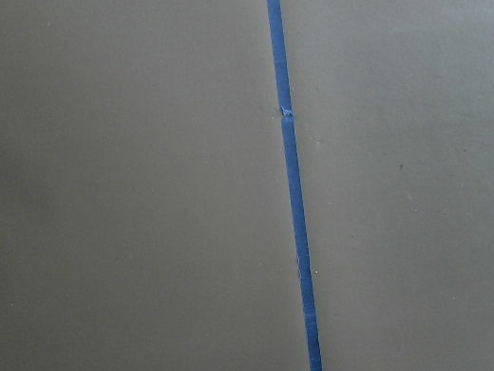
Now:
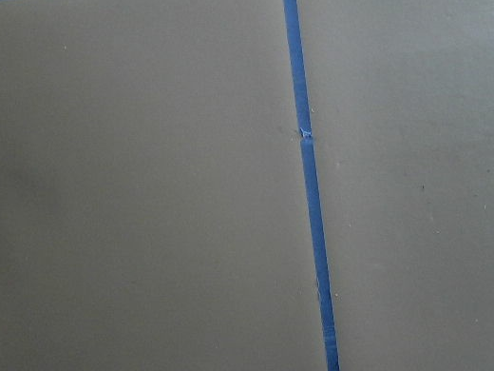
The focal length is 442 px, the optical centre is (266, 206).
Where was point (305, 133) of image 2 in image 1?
[286, 112]
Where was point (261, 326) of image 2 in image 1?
[242, 303]
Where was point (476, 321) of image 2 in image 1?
[453, 298]
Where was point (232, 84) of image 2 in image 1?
[214, 62]
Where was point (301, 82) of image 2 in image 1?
[282, 61]
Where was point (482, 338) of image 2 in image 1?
[459, 315]
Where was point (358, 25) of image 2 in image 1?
[338, 5]
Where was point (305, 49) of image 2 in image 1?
[286, 29]
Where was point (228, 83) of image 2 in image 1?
[210, 61]
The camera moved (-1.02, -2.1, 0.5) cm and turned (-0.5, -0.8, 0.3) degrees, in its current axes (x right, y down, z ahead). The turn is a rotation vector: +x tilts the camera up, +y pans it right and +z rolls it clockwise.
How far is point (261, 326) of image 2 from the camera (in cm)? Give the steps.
Match in image 1: (242, 303)
Lens distortion: small
With the camera's turn undone = (242, 303) rotated by (0.5, 0.8, -0.3) degrees = (249, 299)
Parallax in y = 299 − 326 = -27 px
Pixels from centre = 299 − 206 = 93 px
Depth = (focal length × move down − pixels from centre × move ahead) / parallax = (442 × (-2.1) − 93 × 0.5) / (-27) = (-928.2 − 46.5) / (-27) = -974.7 / (-27) = 36.1 cm
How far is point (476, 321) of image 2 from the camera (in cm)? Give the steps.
Match in image 1: (453, 298)
Lens distortion: small
With the camera's turn undone = (453, 298) rotated by (0.5, 0.8, -0.3) degrees = (460, 294)
Parallax in y = 294 − 321 = -27 px
Pixels from centre = 294 − 206 = 88 px
Depth = (focal length × move down − pixels from centre × move ahead) / parallax = (442 × (-2.1) − 88 × 0.5) / (-27) = (-928.2 − 44) / (-27) = -972.2 / (-27) = 36.0 cm
